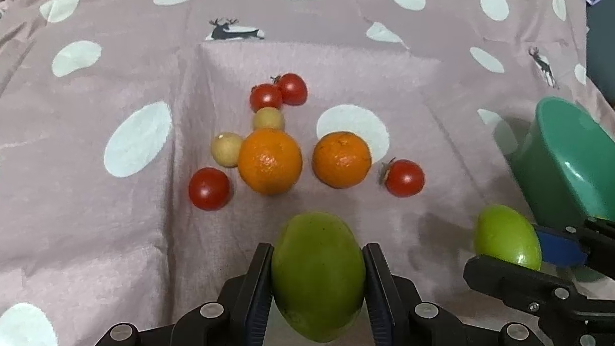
Input: With equal real widths, which would appear narrower in the image: the green fruit at (317, 260) or the small pale fruit at (269, 117)?
Output: The small pale fruit.
Input: If this photo were rotated 180 degrees, which side would the green bowl at (572, 171) be on, left or right?
Output: Left.
